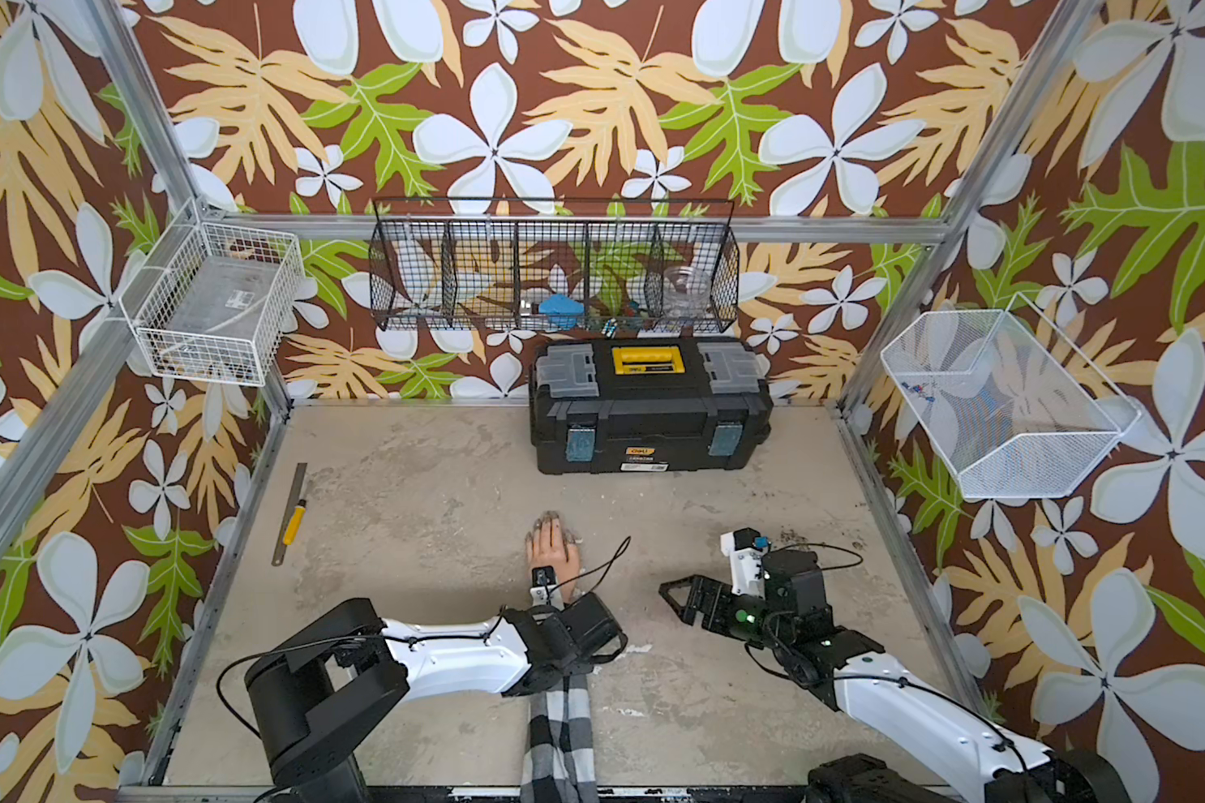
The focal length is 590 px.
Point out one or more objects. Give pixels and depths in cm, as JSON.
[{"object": "black wire basket", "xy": [608, 265], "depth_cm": 99.5}, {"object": "black toolbox yellow handle", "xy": [658, 403], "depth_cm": 99.0}, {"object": "white mesh basket", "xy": [1014, 408], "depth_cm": 83.1}, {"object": "white wire basket", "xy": [212, 302], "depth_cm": 86.8}, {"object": "blue object in basket", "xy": [558, 307], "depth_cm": 96.2}]
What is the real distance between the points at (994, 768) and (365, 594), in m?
0.821
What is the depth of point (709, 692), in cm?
86.9
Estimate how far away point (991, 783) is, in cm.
44.9
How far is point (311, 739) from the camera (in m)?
0.443
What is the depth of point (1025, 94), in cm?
79.5
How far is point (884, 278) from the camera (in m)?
1.050
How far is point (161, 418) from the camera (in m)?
0.876
